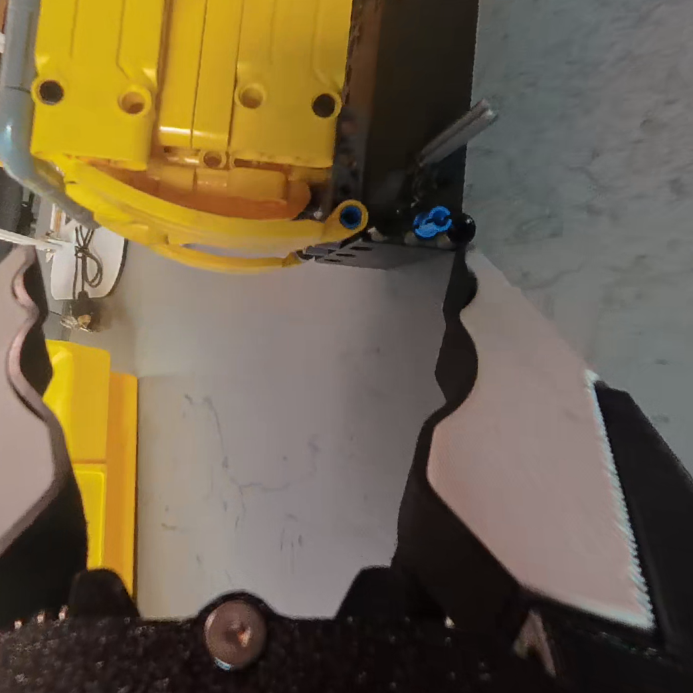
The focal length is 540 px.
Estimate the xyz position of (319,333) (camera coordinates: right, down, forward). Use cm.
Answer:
(-1.2, -0.7, 20.6)

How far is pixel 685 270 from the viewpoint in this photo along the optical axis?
129 mm

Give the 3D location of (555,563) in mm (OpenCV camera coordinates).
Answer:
(23, 24, 71)

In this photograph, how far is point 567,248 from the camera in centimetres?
14.6

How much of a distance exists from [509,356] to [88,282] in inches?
13.69

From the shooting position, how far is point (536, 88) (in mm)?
153

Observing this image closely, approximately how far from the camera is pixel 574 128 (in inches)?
5.75

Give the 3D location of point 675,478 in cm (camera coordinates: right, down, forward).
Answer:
(4.3, 1.7, 8.4)

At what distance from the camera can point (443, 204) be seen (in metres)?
0.126

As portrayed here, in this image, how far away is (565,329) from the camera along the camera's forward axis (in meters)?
0.145

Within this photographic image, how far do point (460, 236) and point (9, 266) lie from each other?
101mm

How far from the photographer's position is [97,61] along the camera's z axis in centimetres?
9.4

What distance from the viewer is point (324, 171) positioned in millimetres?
120

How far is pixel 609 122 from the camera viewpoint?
0.140 meters
